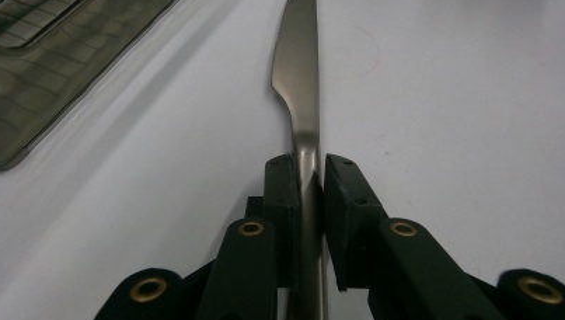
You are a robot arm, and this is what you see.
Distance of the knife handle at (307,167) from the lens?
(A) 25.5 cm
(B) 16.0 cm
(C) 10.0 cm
(C) 10.0 cm
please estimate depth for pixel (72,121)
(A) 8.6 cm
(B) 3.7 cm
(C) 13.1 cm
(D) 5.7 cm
(C) 13.1 cm
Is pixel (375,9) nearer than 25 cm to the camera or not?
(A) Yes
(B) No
(A) Yes
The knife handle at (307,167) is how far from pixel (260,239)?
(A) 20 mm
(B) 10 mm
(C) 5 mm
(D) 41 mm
(D) 41 mm
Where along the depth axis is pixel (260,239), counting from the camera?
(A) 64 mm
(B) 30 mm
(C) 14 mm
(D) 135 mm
(A) 64 mm
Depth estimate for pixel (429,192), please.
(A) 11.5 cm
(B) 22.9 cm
(A) 11.5 cm
